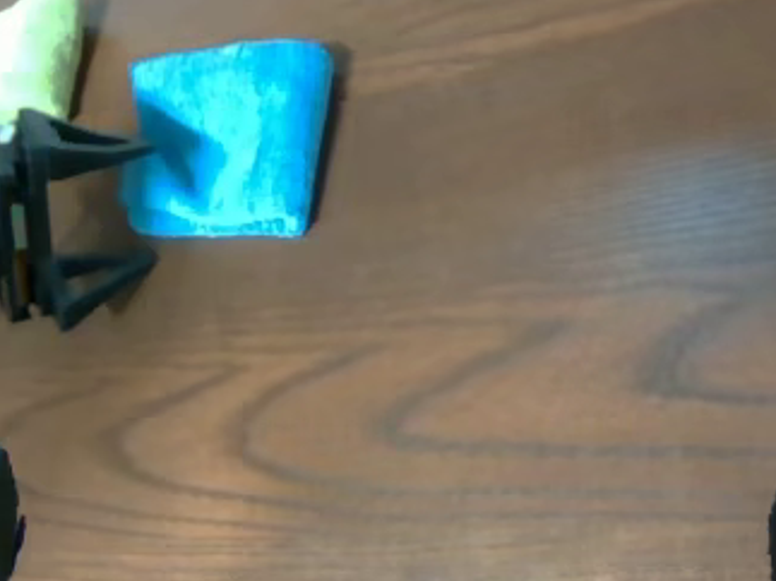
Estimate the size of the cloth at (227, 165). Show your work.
Real size ≈ 12.9 cm
Edges: (227, 46), (227, 236)
Apparent size = 236 - 46 = 190 px
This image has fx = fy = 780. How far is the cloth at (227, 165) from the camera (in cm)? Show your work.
Depth = focal length × real size / apparent size = 780 × 12.9 / 190 = 53.0 cm
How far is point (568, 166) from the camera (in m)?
0.435
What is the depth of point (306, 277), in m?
0.479
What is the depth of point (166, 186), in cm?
53.7
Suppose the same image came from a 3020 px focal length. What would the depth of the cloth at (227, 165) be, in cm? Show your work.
Depth = focal length × real size / apparent size = 3020 × 12.9 / 190 = 205.0 cm
